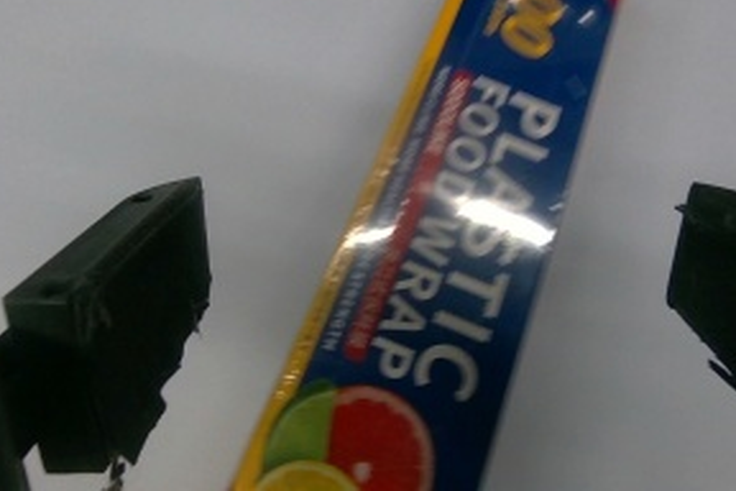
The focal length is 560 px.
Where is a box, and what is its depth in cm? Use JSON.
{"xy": [468, 221], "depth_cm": 15.0}
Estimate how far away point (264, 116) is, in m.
0.22
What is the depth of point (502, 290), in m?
0.14
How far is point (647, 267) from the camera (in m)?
0.20
